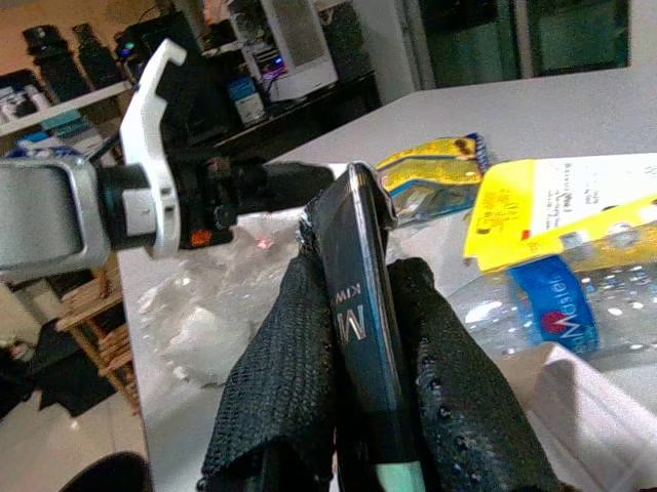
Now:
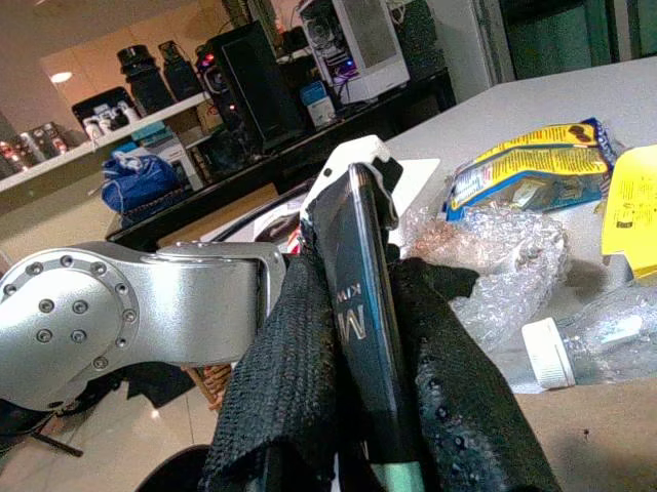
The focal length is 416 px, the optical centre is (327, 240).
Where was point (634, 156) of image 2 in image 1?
[499, 170]
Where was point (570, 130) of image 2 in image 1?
[454, 143]
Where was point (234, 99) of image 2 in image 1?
hidden
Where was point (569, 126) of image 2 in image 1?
[454, 140]
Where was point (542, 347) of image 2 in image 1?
hidden
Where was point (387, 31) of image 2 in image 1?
[315, 31]
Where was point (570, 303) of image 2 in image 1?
hidden
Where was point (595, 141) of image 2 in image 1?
[475, 155]
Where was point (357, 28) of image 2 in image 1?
[285, 26]
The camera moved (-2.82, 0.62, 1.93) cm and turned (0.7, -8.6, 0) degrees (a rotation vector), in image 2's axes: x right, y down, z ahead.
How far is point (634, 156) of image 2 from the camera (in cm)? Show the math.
Match in image 1: (499, 170)
Lens distortion: small
Without the rotation = (499, 170) rotated by (-0.7, 8.6, 0) degrees = (577, 170)
Shift in x = 577 − 634 = -57 px
Pixels from centre = 577 − 327 = 250 px
Depth = (focal length × move right − pixels from centre × move ahead) / shift = (416 × (-2.82) − 250 × 1.93) / (-57) = (-1173.12 − 482.5) / (-57) = -1655.62 / (-57) = 29.0 cm
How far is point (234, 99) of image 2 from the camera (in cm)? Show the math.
Match in image 1: hidden, so can't triangulate
Depth ≈ 118.5 cm
